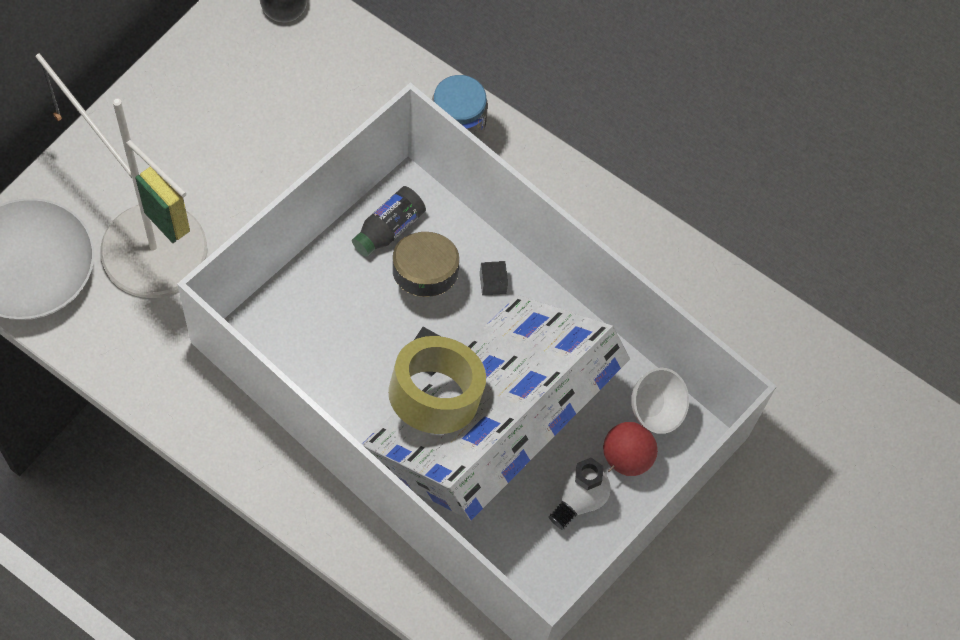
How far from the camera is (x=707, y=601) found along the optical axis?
2.050m

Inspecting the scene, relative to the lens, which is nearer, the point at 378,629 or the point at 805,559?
the point at 805,559

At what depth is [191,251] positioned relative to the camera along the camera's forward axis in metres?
2.195

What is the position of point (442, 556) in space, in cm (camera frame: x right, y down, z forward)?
(-4.4, 27.8, 198.4)

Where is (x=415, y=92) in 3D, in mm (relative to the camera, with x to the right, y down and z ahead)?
(-82, -288, 2134)

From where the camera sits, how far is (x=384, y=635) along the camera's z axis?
2.838m

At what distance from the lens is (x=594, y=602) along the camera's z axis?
6.679ft

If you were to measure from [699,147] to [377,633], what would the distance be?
1142 mm

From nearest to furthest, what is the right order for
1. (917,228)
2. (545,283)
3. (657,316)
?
(657,316) → (545,283) → (917,228)

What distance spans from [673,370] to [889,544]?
343 mm

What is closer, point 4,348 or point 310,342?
point 310,342

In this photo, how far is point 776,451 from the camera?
213.9cm

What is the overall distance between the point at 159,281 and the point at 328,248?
223mm

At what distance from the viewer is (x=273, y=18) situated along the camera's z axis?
234.1 centimetres

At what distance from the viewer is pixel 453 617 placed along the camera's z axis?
2023 mm

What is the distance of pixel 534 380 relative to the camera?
2003 millimetres

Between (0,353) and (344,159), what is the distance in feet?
2.511

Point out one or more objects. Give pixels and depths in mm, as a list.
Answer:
- block (493,278): 2180 mm
- nut (592,466): 2042 mm
